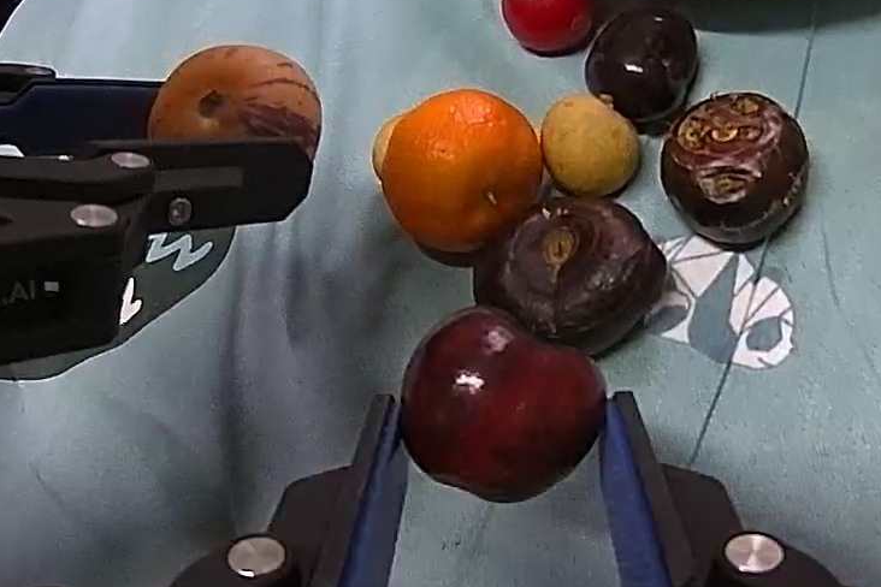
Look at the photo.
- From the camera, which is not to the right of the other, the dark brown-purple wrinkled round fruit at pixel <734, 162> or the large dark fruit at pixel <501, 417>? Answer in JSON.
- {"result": "the large dark fruit"}
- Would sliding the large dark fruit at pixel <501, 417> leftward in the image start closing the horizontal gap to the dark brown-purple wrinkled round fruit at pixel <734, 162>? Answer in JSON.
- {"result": "no"}
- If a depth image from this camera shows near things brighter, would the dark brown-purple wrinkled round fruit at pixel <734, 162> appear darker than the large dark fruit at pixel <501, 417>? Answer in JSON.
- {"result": "yes"}
